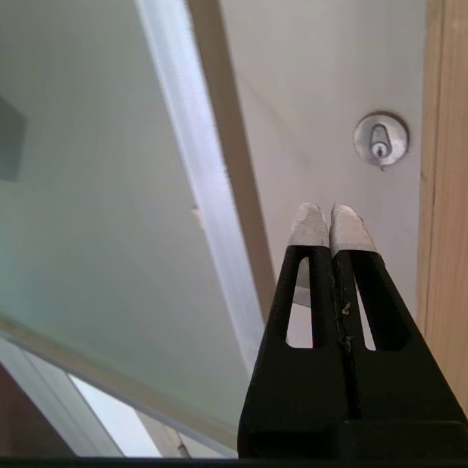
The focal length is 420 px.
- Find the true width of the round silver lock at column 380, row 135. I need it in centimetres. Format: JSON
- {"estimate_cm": 4.5}
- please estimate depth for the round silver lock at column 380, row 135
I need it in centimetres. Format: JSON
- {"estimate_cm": 34.7}
